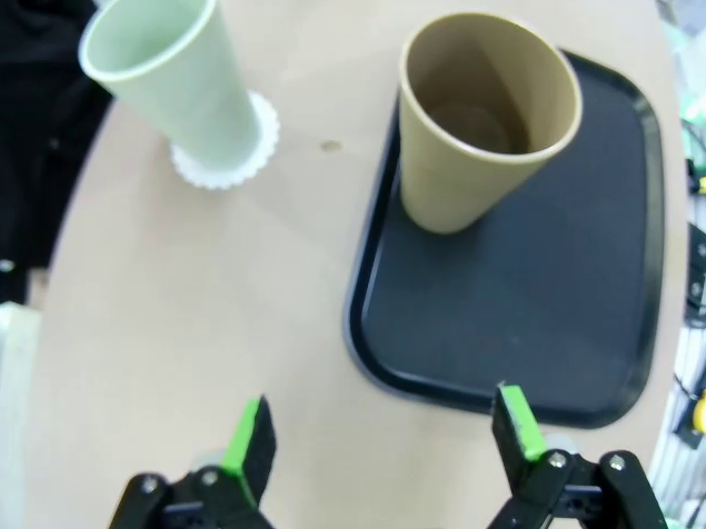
At what distance from the camera does the tray near (553, 320) appear? Roughly 29.3 cm
Which is nearer to us in this shot, the spot at (232, 396) or the cup near (486, 120)? The cup near (486, 120)
Next: the spot at (518, 100) or the spot at (466, 416), which is closer to the camera? The spot at (518, 100)
Compute the depth of the spot at (680, 92) in camera coordinates. Roughly 48.1 cm
